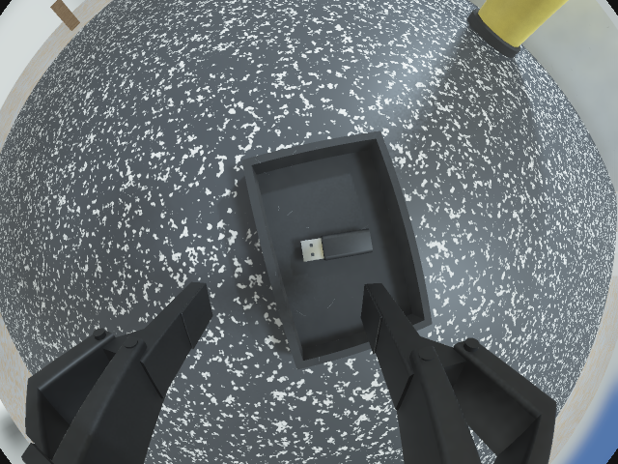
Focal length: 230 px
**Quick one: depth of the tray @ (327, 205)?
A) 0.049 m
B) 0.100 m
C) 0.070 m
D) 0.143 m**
D

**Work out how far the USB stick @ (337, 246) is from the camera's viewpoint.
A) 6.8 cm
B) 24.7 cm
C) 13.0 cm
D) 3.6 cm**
C

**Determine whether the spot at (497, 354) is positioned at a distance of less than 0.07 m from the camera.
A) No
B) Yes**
A

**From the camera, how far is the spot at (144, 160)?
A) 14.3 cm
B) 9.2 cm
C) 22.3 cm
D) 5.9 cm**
A

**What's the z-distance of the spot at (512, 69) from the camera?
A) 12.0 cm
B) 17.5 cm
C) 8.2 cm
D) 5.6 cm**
B

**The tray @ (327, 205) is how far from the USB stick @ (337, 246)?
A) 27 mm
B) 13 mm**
A

